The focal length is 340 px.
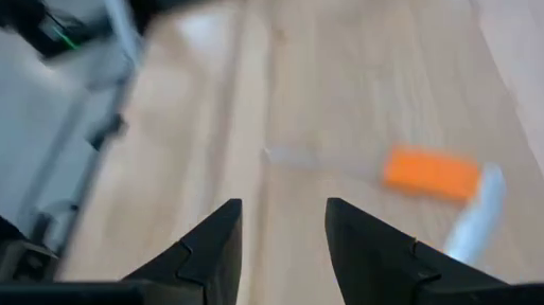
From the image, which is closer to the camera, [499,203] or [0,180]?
[499,203]

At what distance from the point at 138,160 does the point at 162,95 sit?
0.329 ft

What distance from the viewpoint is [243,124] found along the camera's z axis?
357 mm

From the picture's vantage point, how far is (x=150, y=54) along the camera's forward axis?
0.524 meters

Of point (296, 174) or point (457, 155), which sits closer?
point (457, 155)

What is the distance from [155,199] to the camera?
34.9cm

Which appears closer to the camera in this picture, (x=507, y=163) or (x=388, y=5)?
(x=507, y=163)

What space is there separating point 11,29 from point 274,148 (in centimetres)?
58.8

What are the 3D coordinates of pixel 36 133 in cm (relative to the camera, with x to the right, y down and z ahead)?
(-160.3, -12.7, 221.1)

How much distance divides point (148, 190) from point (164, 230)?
0.060 m

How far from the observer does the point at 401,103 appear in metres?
0.294

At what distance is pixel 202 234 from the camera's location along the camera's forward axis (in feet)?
0.250

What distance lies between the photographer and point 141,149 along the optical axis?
0.403m

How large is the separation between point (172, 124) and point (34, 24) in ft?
1.384

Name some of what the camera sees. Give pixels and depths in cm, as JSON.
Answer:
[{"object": "orange spatula", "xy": [431, 173], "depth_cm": 24.5}]

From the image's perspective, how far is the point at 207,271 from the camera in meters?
0.061

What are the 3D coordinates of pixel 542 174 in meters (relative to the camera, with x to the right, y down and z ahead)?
(0.169, 0.014, 0.224)

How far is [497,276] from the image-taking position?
20.4 cm
